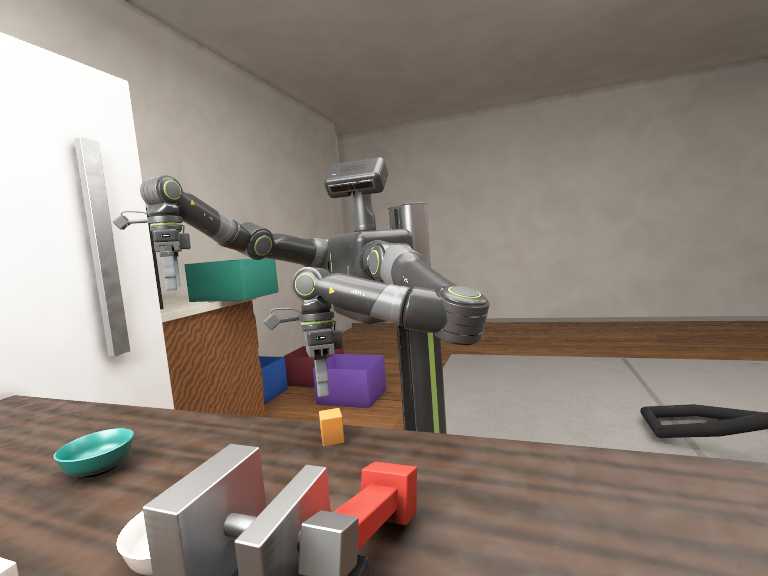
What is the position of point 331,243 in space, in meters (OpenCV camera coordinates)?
(-0.170, -0.144, 1.277)

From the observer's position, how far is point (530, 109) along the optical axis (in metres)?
4.84

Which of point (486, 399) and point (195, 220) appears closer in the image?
point (195, 220)

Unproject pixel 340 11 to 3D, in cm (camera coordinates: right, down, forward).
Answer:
(-30.0, -190.8, 271.8)

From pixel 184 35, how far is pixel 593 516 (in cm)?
361.5

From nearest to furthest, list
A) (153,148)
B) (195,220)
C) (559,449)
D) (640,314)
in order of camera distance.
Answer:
1. (559,449)
2. (195,220)
3. (153,148)
4. (640,314)

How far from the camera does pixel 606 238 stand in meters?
4.75

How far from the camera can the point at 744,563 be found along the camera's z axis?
392 mm

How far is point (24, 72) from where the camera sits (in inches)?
45.57

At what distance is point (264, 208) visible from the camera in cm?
368.1

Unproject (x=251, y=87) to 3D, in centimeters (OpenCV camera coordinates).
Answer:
(-119.9, -181.4, 356.3)

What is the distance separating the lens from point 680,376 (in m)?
2.80

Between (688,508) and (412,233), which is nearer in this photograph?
(688,508)

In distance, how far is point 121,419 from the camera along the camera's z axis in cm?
87.6

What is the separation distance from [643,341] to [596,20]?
110.51 inches

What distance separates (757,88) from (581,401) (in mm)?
4180

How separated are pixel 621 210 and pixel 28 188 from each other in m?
5.25

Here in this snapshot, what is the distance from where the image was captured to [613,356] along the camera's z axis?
11.094 feet

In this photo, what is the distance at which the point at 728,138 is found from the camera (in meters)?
4.25

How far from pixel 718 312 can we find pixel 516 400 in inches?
138.18

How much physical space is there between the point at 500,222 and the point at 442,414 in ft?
13.86

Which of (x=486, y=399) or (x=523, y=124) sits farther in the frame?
(x=523, y=124)

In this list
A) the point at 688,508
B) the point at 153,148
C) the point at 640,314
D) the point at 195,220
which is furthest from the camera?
the point at 640,314
